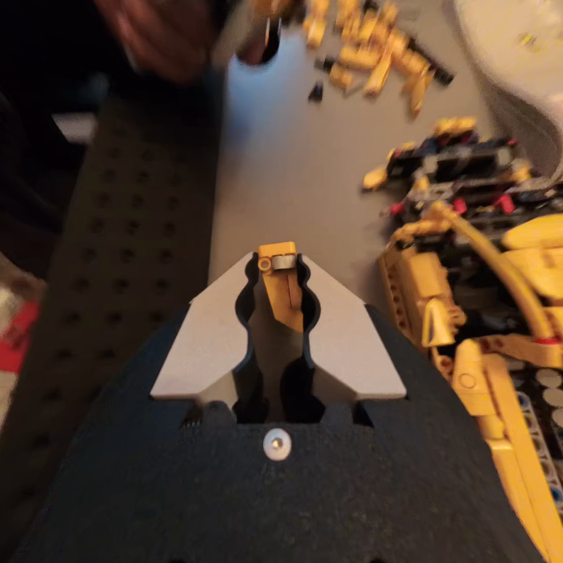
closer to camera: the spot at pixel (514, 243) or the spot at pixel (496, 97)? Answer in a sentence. Pretty sure it's the spot at pixel (514, 243).
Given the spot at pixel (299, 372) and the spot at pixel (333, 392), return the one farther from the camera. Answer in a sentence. The spot at pixel (299, 372) sits farther back.
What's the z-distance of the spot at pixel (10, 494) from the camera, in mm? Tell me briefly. 116 mm, roughly.
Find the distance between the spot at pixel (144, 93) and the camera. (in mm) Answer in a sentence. Its depth is about 207 mm.
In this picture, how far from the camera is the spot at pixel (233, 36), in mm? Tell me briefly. Somewhere near 134 mm.
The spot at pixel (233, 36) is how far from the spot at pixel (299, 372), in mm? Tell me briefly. Around 202 mm.
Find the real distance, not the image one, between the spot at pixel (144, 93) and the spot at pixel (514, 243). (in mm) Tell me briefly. Approximately 285 mm.
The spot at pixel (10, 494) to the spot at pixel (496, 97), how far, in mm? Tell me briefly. Straight line: 426 mm.
